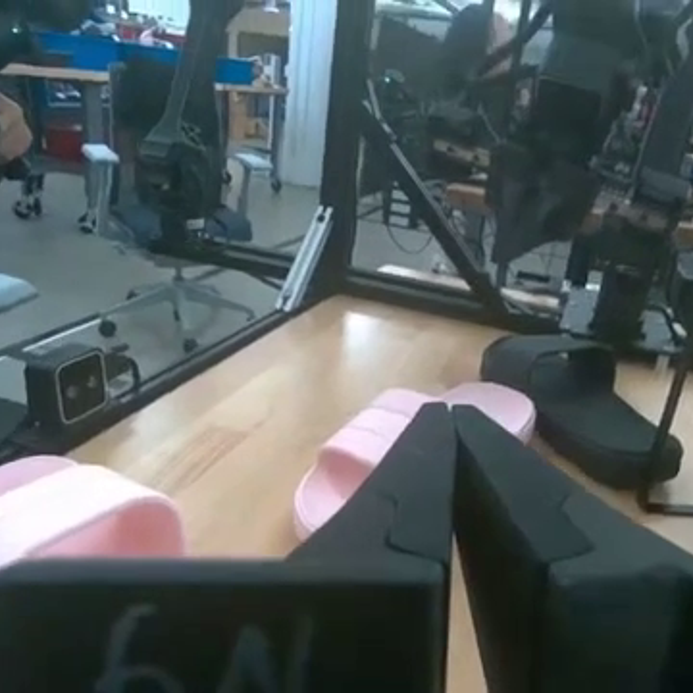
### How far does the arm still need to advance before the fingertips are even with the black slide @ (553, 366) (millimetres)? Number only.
401

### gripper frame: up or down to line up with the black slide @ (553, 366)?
down

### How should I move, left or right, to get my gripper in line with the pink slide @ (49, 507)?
left

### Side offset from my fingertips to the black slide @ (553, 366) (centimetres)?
right 13.4

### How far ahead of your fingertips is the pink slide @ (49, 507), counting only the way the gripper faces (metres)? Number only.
0.132

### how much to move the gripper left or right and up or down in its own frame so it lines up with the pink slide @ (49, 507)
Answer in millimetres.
left 156, then down 104

